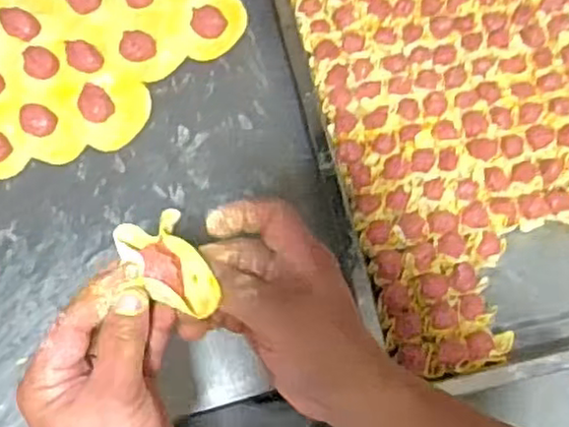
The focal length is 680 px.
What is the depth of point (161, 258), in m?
0.380
